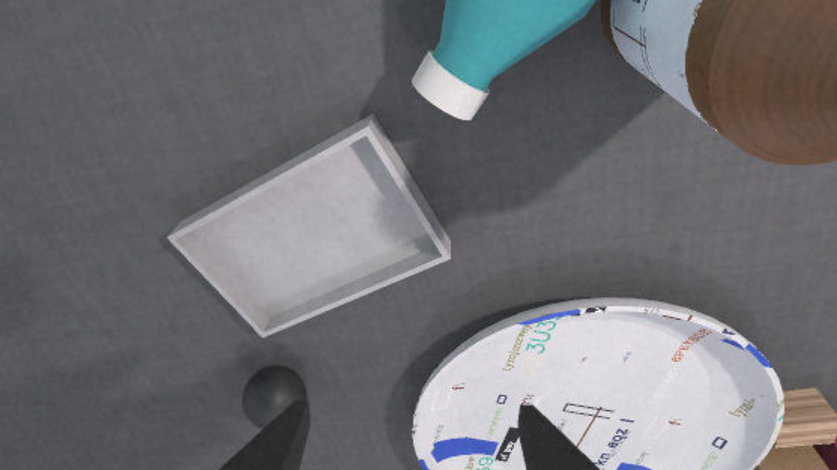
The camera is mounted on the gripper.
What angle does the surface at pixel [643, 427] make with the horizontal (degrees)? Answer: 0
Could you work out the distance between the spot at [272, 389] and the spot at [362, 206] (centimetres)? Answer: 14
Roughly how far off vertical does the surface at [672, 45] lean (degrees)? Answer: 0
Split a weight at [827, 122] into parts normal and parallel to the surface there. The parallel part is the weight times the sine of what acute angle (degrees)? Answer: 58
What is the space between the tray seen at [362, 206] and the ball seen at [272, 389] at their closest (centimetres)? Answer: 3
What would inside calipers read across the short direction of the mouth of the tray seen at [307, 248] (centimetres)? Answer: 8
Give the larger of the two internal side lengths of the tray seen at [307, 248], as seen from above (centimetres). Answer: 13
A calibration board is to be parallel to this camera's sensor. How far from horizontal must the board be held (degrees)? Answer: 32
